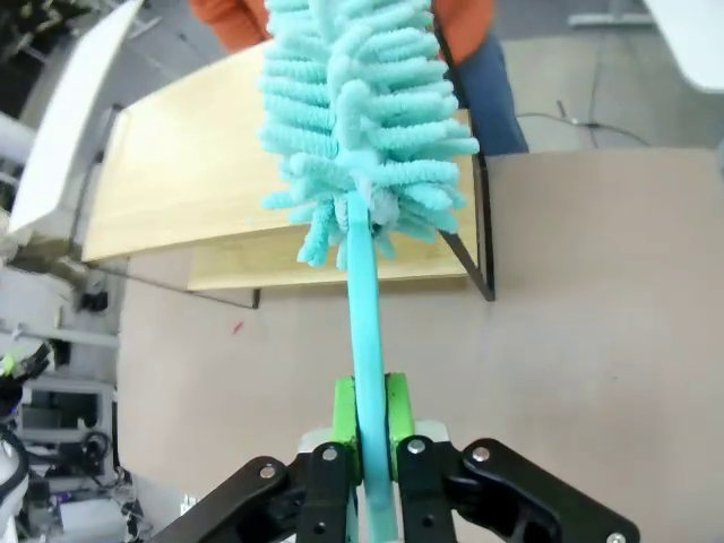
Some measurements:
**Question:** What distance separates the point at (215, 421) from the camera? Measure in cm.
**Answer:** Looks like 68.0 cm.

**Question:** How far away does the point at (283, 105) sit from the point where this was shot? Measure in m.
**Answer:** I'd estimate 0.144 m.

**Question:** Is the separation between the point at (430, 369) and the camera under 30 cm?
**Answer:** Nope.

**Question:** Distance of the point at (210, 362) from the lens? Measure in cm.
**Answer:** It's 71.1 cm away.

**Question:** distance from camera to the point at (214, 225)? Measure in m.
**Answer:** The point at (214, 225) sits about 0.312 m away.

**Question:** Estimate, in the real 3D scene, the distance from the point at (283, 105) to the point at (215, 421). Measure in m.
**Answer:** Around 0.671 m, point to point.

